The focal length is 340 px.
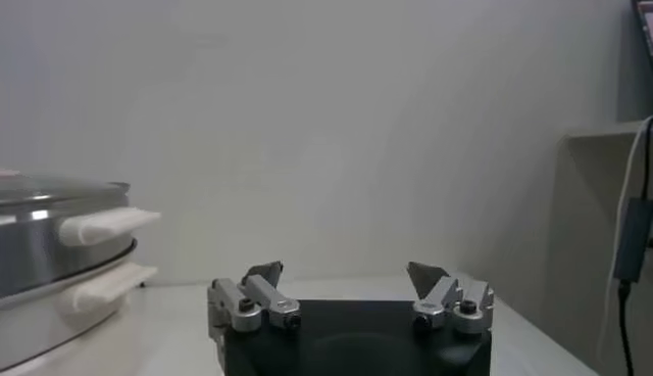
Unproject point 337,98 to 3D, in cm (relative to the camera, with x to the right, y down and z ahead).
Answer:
(1.3, -17.4, 64.0)

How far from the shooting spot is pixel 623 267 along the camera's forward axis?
48.5 cm

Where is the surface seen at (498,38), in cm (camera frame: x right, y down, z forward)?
(32.8, -29.5, 64.7)

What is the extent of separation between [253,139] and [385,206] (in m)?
0.289

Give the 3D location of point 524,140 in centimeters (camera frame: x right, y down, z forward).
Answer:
(39.6, -9.9, 67.5)

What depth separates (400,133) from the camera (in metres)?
0.655

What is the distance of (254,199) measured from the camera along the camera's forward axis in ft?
2.138

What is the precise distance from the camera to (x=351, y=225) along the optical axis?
2.195 ft

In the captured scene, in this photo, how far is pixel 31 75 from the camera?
2.048 ft

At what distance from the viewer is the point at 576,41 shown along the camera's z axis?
2.163 ft

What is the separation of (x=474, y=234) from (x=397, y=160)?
22.6cm

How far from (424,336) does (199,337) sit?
1.408 feet

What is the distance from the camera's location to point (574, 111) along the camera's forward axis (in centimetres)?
67.6

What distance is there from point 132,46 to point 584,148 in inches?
36.05

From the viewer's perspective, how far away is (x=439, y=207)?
2.224 feet

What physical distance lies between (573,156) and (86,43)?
38.67 inches

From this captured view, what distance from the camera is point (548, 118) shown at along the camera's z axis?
2.209 feet

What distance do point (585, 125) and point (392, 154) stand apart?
0.407 m
